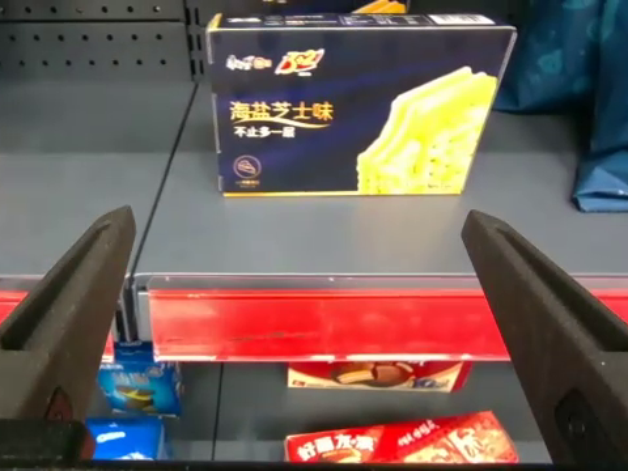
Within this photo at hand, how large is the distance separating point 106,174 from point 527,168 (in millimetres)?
315

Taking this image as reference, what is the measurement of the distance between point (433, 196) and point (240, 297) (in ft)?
0.505

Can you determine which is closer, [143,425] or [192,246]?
[192,246]

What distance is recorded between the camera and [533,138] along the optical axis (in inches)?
14.76

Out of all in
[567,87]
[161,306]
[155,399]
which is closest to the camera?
[161,306]

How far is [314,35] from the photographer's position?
9.07 inches

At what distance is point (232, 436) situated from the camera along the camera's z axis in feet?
1.889

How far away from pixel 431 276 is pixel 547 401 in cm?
15.0

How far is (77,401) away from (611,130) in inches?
13.79

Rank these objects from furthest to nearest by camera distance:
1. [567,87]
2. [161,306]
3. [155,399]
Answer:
[155,399], [567,87], [161,306]

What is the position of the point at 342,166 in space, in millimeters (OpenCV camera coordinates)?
(18, -45, 282)

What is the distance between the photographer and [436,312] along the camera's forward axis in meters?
0.240

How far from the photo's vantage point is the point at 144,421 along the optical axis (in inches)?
17.88

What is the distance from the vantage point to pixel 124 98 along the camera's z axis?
0.412 metres

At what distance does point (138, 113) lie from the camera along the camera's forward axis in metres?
0.387

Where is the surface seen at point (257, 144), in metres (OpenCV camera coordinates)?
(-0.036, -0.057, 0.266)

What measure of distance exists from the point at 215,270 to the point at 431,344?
127mm

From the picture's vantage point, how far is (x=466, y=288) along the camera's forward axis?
239 mm

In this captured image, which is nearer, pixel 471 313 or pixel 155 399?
pixel 471 313

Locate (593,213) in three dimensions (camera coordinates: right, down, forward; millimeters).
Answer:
(181, -14, 295)

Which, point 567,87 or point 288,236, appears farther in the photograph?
point 567,87

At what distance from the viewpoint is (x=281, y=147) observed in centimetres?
26.9

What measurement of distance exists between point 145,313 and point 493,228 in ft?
0.600
